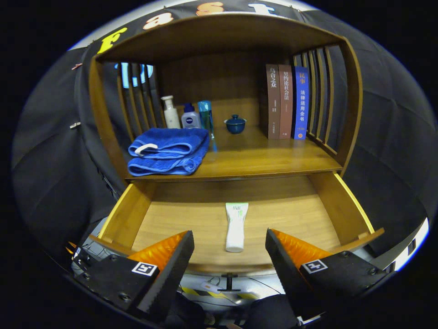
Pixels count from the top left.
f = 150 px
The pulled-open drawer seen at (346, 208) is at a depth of 20.3 centimetres.
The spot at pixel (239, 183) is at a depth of 42.1 centimetres.
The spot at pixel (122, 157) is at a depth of 31.0 centimetres.
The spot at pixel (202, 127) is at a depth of 45.9 centimetres.
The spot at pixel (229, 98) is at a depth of 51.2 centimetres.
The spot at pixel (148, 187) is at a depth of 39.0 centimetres.
